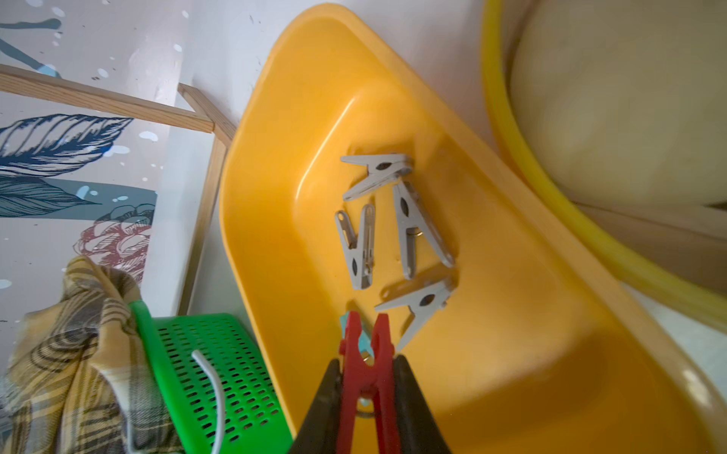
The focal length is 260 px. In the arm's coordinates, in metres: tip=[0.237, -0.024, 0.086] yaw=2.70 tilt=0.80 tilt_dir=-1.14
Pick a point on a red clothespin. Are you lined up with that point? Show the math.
Red clothespin: pixel (354, 333)
Going straight down, the gripper lands at: (442, 317)
Offset right in the image ≈ -0.004 m
Offset up in the image ≈ 0.011 m (measured parallel to the ground, though from here the point appears below the landing spot)
Image right, in the arm's axes = (cos(yaw), sin(yaw)) = (cos(2.70), sin(2.70)) = (-0.904, 0.427)
Image up, in the arm's axes = (-sin(yaw), cos(yaw)) = (-0.427, -0.904)
Move = offset right × image right + offset up × image up = -0.004 × (-0.904, 0.427) + 0.011 × (-0.427, -0.904) = (-0.001, -0.012) m
New position = tip + move = (0.237, -0.024) + (-0.001, -0.012) = (0.236, -0.036) m
Length of the move = √((-0.001)² + (-0.012)²) = 0.012 m
Lined up (within 0.02 m)? 0.012 < 0.02, so yes
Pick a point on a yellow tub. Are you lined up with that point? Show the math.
Yellow tub: pixel (510, 314)
Going straight down, the gripper lands at: (442, 317)
Offset right in the image ≈ 0.036 m
Offset up in the image ≈ 0.008 m
Image right, in the arm's axes = (cos(yaw), sin(yaw)) = (cos(2.70), sin(2.70)) = (-0.904, 0.427)
Image up, in the arm's axes = (-sin(yaw), cos(yaw)) = (-0.427, -0.904)
Move = offset right × image right + offset up × image up = 0.036 × (-0.904, 0.427) + 0.008 × (-0.427, -0.904) = (-0.036, 0.008) m
New position = tip + move = (0.237, -0.024) + (-0.036, 0.008) = (0.201, -0.016) m
Length of the move = √((-0.036)² + 0.008²) = 0.037 m
Lined up (within 0.02 m)? 0.037 ≥ 0.02, so no
